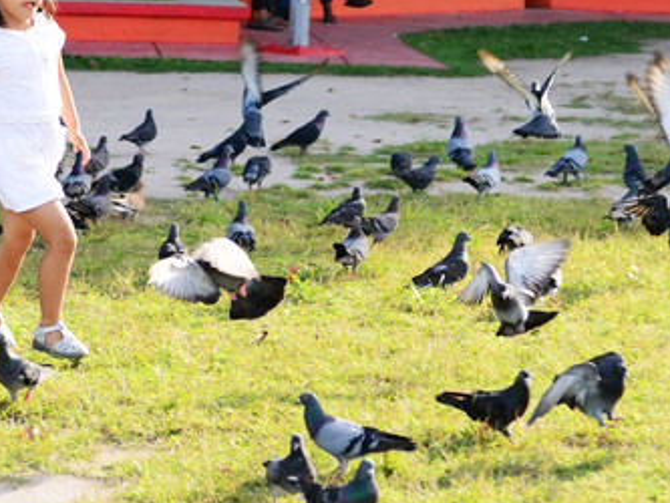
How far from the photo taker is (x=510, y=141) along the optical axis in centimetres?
2237

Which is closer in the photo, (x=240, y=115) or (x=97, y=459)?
(x=97, y=459)

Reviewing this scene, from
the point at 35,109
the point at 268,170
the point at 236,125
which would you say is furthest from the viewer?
the point at 236,125

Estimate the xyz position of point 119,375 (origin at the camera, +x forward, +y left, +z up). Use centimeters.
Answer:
(1204, 76, -44)

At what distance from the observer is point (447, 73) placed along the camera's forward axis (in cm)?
2902

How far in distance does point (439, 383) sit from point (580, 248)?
4.24 m

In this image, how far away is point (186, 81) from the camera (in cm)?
2739

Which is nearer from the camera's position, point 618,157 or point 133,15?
point 618,157

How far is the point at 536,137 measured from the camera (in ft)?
72.2

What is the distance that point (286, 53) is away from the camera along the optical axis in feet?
98.7

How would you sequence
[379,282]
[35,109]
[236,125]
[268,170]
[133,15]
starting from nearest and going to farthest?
[35,109], [379,282], [268,170], [236,125], [133,15]

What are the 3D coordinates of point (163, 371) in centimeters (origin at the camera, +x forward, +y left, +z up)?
(1219, 61, -43)

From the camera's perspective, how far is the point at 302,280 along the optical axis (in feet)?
48.6

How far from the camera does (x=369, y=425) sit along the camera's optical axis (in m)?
10.9

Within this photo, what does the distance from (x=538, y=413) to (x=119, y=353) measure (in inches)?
97.5

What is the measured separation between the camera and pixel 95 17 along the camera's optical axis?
3106 centimetres

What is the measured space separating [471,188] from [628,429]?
8.46m

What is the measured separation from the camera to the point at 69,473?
33.5ft

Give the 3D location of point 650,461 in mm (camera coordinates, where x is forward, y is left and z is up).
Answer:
(10394, -964, -642)

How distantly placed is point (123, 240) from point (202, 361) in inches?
149

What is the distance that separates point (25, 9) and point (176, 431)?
1813 millimetres

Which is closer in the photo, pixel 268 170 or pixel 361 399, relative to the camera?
pixel 361 399

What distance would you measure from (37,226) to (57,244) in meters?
0.10
